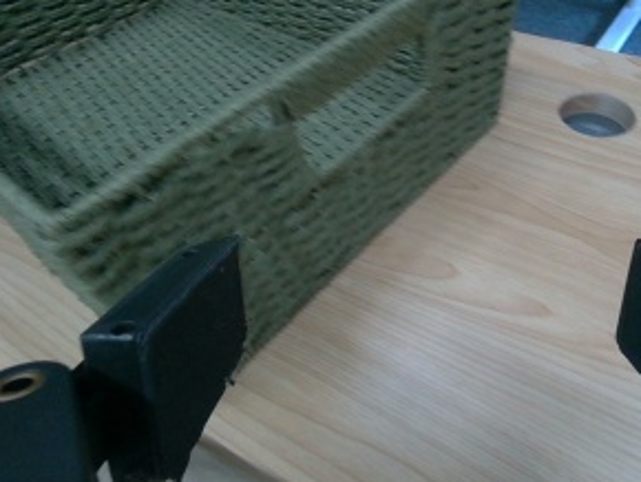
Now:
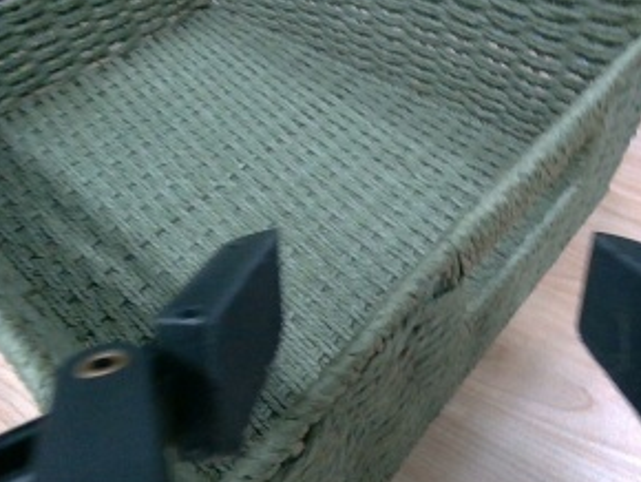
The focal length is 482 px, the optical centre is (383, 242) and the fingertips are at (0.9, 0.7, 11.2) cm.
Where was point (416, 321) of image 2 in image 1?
[248, 139]
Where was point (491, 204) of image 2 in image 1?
[307, 62]
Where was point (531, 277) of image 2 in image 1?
[408, 175]
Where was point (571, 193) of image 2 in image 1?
[421, 93]
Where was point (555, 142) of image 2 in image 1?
[367, 28]
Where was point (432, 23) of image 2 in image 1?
out of view
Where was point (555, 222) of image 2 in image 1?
[410, 116]
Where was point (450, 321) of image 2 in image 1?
[286, 154]
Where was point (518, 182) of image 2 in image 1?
[331, 50]
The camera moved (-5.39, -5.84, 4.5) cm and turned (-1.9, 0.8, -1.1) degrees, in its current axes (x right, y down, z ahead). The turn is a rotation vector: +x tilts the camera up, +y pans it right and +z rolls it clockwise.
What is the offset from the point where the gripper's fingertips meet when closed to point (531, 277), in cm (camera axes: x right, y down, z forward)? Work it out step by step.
Same point in image 1: (408, 175)
Lens distortion: small
Corrected for the turn = (408, 175) rotated by (1.9, -0.8, 1.1) degrees = (403, 159)
Shift in x = 403 - 531 = -128 px
Pixels from centre = 403 - 383 = 20 px
Depth = (focal length * move right - pixels from centre * move ahead) / shift = (482 * (-5.39) - 20 * 4.5) / (-128) = (-2597.98 - 90) / (-128) = -2687.98 / (-128) = 21.0 cm
Right of the camera = (x - centre x) * depth / focal length = (531 - 383) * 21.0 / 482 = 6.4 cm
Down from the camera = (y - centre y) * depth / focal length = (277 - 242) * 21.0 / 482 = 1.5 cm
From the fingertips = (right, down, depth) - fingertips = (6.4, 1.5, 21.0) - (0.9, 0.7, 11.2) = (5.5, 0.8, 9.8) cm
Would closing now pinch that exact spot? no
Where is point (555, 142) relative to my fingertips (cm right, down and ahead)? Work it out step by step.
Same point in image 1: (367, 28)
Lens distortion: small
Corrected for the turn = (367, 28) rotated by (1.9, -0.8, 1.1) degrees = (364, 8)
Shift in x = 364 - 555 = -191 px
Pixels from centre = 364 - 383 = -19 px
Depth = (focal length * move right - pixels from centre * move ahead) / shift = (482 * (-5.39) - (-19) * 4.5) / (-191) = (-2597.98 - (-85.5)) / (-191) = -2512.48 / (-191) = 13.2 cm
Right of the camera = (x - centre x) * depth / focal length = (555 - 383) * 13.2 / 482 = 4.7 cm
Down from the camera = (y - centre y) * depth / focal length = (142 - 242) * 13.2 / 482 = -2.7 cm
From the fingertips = (right, down, depth) - fingertips = (4.7, -2.7, 13.2) - (0.9, 0.7, 11.2) = (3.8, -3.4, 2.0) cm
Would closing now pinch that exact spot? no
